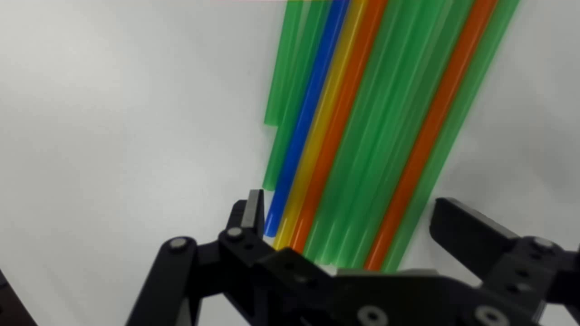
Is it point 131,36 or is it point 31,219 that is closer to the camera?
point 131,36

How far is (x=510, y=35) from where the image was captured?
0.132m

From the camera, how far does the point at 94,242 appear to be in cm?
21.0

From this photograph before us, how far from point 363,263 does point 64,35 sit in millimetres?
222

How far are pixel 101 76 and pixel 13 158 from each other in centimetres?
9.7

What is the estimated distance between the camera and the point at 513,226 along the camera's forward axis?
144 millimetres

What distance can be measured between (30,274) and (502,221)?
30.8 centimetres

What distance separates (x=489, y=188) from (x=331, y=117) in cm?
8.1

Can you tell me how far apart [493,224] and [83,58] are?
233 mm

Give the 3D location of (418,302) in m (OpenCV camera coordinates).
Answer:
(0.032, 0.034, 0.076)

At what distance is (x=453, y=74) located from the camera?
13.8cm

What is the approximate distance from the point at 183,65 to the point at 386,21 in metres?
0.108

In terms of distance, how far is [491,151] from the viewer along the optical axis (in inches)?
5.56

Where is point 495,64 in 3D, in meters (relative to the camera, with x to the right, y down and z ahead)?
(0.092, -0.043, 0.136)

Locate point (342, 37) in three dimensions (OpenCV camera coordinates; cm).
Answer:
(2.7, -6.0, 14.8)

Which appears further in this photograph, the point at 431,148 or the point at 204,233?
the point at 204,233

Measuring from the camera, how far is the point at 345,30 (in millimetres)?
147

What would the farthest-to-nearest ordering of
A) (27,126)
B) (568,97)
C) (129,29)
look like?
(27,126) → (129,29) → (568,97)

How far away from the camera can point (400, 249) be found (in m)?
0.157

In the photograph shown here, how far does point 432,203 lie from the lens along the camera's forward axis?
0.151 m

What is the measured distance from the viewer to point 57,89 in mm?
198

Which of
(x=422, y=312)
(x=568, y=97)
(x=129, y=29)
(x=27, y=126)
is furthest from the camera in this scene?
(x=27, y=126)
